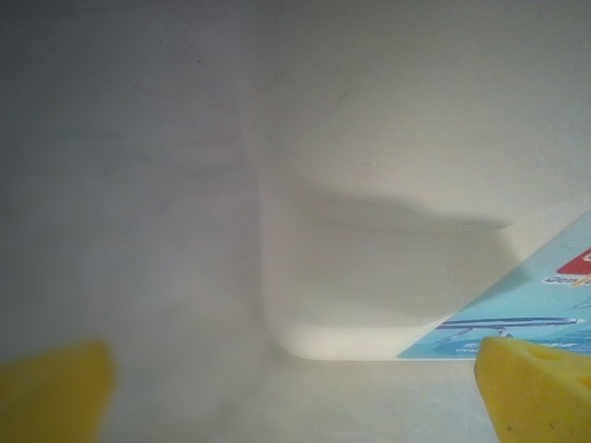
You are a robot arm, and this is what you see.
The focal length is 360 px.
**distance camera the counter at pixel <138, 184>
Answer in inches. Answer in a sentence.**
The counter at pixel <138, 184> has a depth from the camera of 7.6 inches.

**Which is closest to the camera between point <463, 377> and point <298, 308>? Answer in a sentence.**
Between point <463, 377> and point <298, 308>, the one more in the foreground is point <298, 308>.

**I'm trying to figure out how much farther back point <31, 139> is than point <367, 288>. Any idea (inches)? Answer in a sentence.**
Along the depth axis, point <31, 139> lies beyond point <367, 288> by 4.6 inches.

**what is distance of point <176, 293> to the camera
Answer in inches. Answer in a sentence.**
Measured from the camera, point <176, 293> is 6.2 inches away.

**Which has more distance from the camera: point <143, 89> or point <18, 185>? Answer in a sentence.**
Between point <18, 185> and point <143, 89>, the greater distance from the camera belongs to point <143, 89>.

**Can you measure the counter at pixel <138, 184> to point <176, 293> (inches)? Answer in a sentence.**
Point <176, 293> lies at a distance from the counter at pixel <138, 184> of about 2.8 inches.

